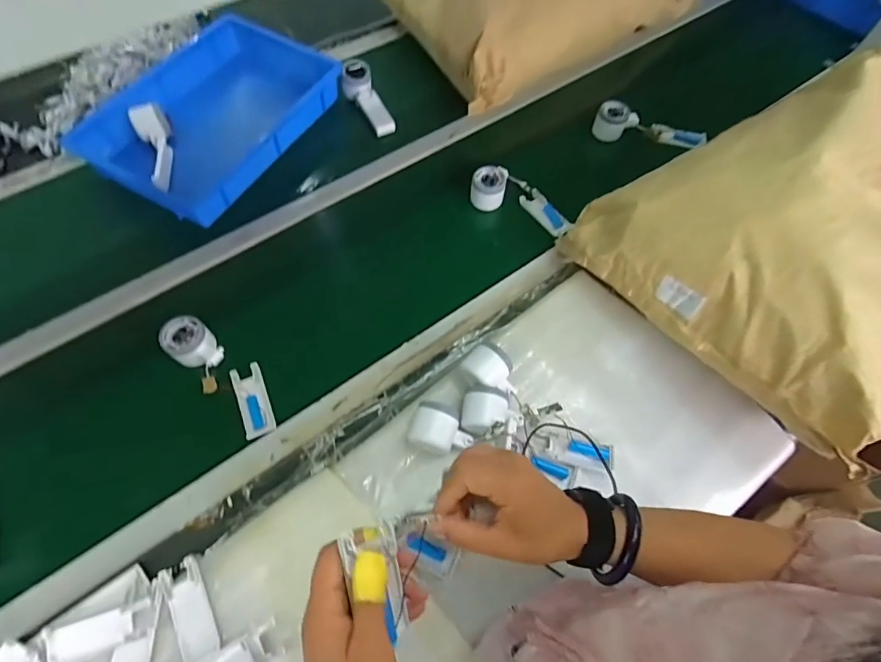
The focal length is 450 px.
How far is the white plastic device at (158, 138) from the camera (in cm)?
80.3
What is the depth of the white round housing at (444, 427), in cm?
58.4
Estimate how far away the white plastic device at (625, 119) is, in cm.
87.6
